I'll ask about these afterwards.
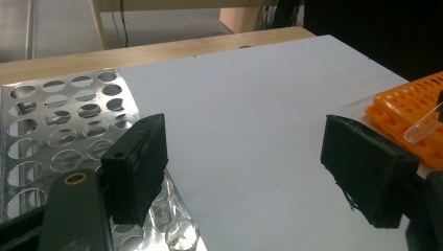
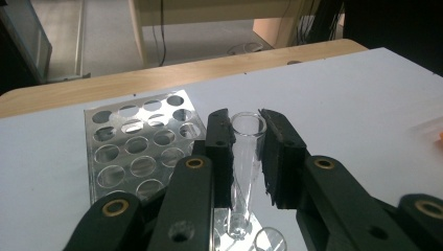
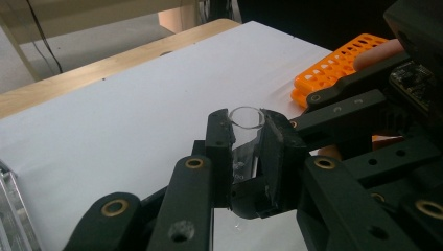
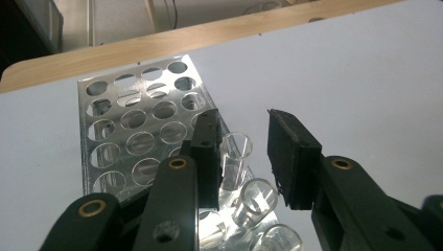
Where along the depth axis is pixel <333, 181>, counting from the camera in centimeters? Approx. 6.7 cm.
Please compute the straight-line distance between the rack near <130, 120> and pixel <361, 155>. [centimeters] Approx. 22.8 cm.
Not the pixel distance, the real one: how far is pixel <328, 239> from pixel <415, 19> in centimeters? Approx. 52.3 cm.
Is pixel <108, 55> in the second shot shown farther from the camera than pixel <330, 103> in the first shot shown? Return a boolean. True
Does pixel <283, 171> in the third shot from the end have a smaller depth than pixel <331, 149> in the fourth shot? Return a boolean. True
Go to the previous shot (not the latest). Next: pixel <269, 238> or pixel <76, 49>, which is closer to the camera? Pixel <269, 238>.
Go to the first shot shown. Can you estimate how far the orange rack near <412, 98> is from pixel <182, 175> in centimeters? Approx. 35.5 cm.
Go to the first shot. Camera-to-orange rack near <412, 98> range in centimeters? Approx. 33.9 cm.
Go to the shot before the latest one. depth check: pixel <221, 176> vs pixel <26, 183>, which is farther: Pixel <26, 183>.
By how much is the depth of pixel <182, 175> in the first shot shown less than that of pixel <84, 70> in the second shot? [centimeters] 134.2 cm.
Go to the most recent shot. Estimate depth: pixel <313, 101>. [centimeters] Approx. 28.4 cm.
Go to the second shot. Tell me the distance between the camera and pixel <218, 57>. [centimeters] Approx. 184.1 cm.
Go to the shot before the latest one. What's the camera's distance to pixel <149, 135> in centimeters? Approx. 29.4 cm.
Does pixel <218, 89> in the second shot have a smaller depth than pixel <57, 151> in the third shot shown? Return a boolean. False
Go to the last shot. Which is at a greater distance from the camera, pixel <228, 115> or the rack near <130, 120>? Pixel <228, 115>.
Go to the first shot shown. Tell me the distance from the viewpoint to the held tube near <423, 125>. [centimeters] Approx. 28.7 cm.
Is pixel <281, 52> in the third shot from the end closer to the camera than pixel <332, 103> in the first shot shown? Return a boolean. False
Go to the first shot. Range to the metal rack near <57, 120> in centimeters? Approx. 18.6 cm.
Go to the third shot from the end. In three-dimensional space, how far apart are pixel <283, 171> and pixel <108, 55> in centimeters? Approx. 201.7 cm.
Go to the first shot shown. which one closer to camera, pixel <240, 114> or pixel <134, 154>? Pixel <134, 154>.
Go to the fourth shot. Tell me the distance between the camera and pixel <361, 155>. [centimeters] Approx. 23.7 cm.
